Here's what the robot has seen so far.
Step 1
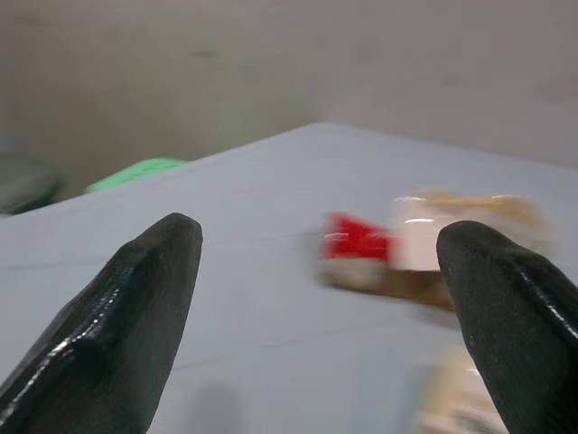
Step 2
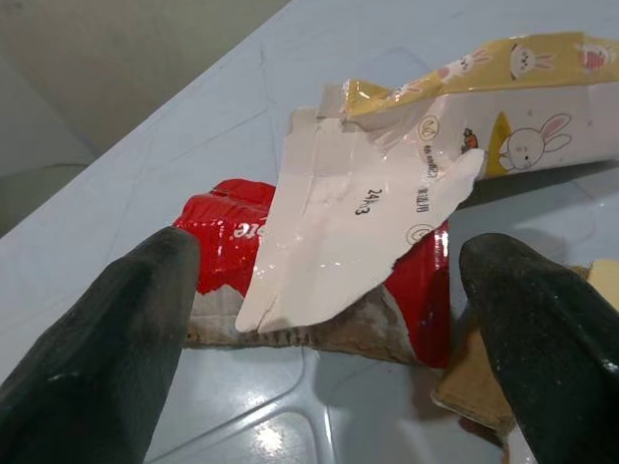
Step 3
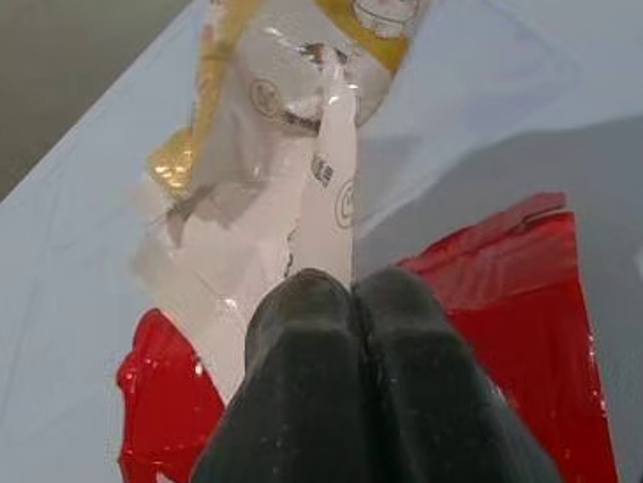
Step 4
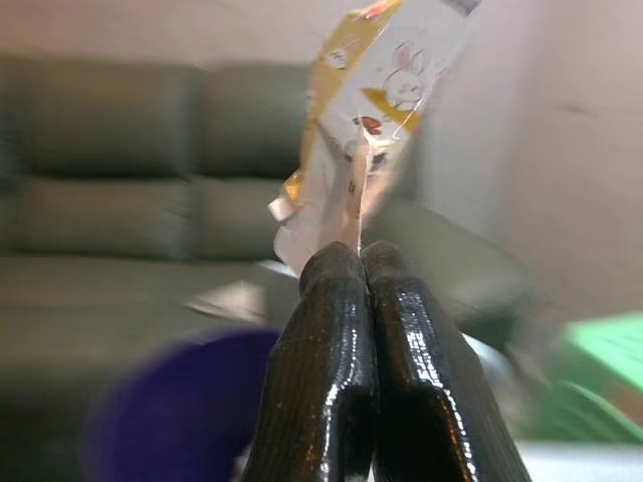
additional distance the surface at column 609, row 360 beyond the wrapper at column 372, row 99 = 37cm
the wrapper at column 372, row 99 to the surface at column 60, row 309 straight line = 94cm
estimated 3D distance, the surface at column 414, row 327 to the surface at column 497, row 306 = 81cm
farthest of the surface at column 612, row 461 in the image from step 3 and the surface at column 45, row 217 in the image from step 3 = The surface at column 45, row 217 in the image from step 3
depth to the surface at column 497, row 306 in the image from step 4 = 79cm
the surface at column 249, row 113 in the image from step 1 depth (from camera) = 91cm
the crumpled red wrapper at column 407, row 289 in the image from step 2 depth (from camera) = 12cm
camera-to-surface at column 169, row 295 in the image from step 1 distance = 8cm
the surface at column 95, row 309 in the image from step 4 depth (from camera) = 88cm
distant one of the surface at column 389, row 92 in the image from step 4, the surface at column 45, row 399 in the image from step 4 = The surface at column 45, row 399 in the image from step 4
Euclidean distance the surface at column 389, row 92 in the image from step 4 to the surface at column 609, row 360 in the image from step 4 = 56cm
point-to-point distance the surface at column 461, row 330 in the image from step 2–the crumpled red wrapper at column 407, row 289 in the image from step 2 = 2cm
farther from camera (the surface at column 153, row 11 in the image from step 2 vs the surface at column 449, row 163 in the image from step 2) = The surface at column 153, row 11 in the image from step 2
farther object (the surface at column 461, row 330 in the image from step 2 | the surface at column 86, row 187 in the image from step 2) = The surface at column 86, row 187 in the image from step 2
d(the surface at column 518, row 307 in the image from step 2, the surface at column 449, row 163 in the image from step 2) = 7cm
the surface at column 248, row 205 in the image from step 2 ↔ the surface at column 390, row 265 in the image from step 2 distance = 8cm
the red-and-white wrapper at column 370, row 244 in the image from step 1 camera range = 27cm
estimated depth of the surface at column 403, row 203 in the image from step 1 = 30cm
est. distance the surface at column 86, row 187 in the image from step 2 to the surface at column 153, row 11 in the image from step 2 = 70cm
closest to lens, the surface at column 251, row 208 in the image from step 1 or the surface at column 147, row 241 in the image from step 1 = The surface at column 147, row 241 in the image from step 1
